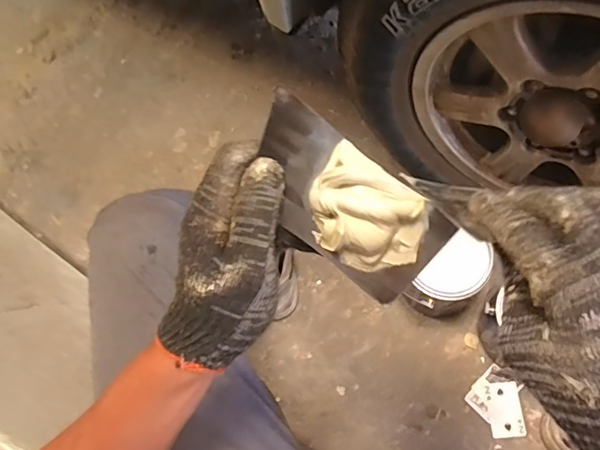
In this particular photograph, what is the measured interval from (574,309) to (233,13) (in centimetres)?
114.3

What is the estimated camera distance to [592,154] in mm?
646

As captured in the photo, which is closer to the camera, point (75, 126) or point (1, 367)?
point (1, 367)

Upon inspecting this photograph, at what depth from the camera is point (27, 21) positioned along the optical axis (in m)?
1.248

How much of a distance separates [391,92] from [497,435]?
0.587m

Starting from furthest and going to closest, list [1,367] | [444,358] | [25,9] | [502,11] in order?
[25,9]
[444,358]
[1,367]
[502,11]

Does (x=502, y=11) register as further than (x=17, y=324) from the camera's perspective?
No

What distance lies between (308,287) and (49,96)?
70.0 centimetres

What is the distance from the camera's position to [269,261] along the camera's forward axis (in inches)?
10.67

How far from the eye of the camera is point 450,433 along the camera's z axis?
796 mm

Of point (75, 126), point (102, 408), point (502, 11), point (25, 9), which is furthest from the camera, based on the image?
point (25, 9)

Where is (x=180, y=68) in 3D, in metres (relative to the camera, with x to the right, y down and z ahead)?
(-0.269, -0.363, 1.118)

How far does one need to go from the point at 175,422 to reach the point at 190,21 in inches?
41.68

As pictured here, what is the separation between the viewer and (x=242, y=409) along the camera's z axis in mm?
453

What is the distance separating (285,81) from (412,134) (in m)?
0.424

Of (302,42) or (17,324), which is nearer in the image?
(17,324)

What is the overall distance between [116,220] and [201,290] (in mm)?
242

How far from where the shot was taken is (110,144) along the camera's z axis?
1.064 m

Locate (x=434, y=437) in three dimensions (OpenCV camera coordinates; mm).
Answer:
(226, 350, 797)

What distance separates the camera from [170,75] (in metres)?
1.110

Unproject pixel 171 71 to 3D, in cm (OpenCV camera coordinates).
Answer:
(-28.6, -35.4, 111.3)

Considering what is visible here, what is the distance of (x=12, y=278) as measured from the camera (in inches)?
30.47

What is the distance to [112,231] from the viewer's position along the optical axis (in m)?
0.467
